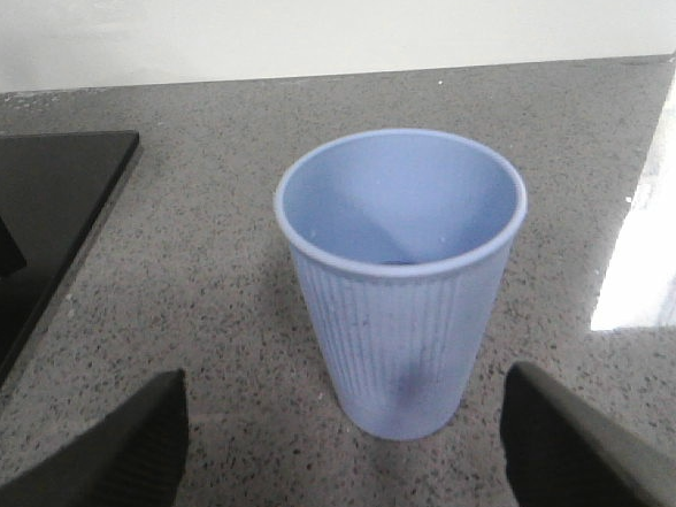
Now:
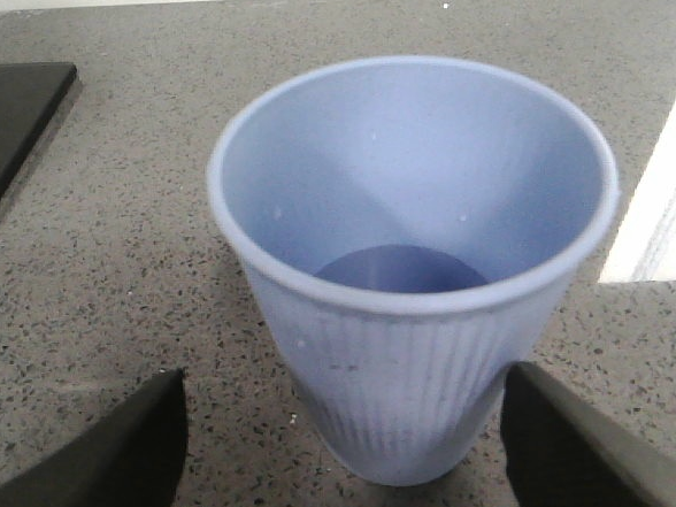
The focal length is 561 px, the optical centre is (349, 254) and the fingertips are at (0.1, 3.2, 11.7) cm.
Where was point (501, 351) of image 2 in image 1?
[458, 311]
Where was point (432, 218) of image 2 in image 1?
[421, 239]
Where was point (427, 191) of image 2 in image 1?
[416, 220]
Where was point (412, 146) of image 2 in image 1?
[404, 189]
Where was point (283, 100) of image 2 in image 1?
[318, 158]
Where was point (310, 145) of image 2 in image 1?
[336, 188]
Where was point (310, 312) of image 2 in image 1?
[338, 282]
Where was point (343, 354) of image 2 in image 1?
[359, 313]
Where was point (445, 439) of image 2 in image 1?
[429, 390]
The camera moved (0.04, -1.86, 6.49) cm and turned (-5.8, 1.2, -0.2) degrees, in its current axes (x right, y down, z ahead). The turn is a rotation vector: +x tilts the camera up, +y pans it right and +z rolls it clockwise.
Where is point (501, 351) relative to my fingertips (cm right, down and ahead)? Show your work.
In image 1: (458, 311)
Lens distortion: small
Corrected for the turn = (458, 311) rotated by (5.8, -1.2, 0.2) degrees = (445, 254)
Disparity in y = 254 - 351 = -97 px
Pixels from centre = 254 - 254 = 0 px
Depth = (focal length * move down - pixels from centre * move ahead) / disparity = (561 * (-1.86) - 0 * 6.49) / (-97) = (-1043.46 - 0) / (-97) = -1043.46 / (-97) = 10.8 cm
Right of the camera = (x - centre x) * depth / focal length = (501 - 349) * 10.8 / 561 = 2.9 cm
Down from the camera = (y - centre y) * depth / focal length = (351 - 254) * 10.8 / 561 = 1.9 cm
Offset = (right, down, depth) - fingertips = (2.9, 1.9, 10.8) - (0.1, 3.2, 11.7) = (2.8, -1.3, -0.9) cm
Would closing now pinch that exact spot? maybe
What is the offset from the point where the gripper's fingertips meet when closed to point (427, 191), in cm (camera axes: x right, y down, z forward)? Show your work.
In image 1: (416, 220)
Lens distortion: small
Corrected for the turn = (416, 220) rotated by (5.8, -1.2, 0.2) degrees = (405, 163)
Disparity in y = 163 - 191 = -28 px
Pixels from centre = 163 - 254 = -91 px
Depth = (focal length * move down - pixels from centre * move ahead) / disparity = (561 * (-1.86) - (-91) * 6.49) / (-28) = (-1043.46 - (-590.59)) / (-28) = -452.87 / (-28) = 16.2 cm
Right of the camera = (x - centre x) * depth / focal length = (427 - 349) * 16.2 / 561 = 2.3 cm
Down from the camera = (y - centre y) * depth / focal length = (191 - 254) * 16.2 / 561 = -1.8 cm
Offset = (right, down, depth) - fingertips = (2.3, -1.8, 16.2) - (0.1, 3.2, 11.7) = (2.2, -5.0, 4.5) cm
Would closing now pinch that exact spot? no
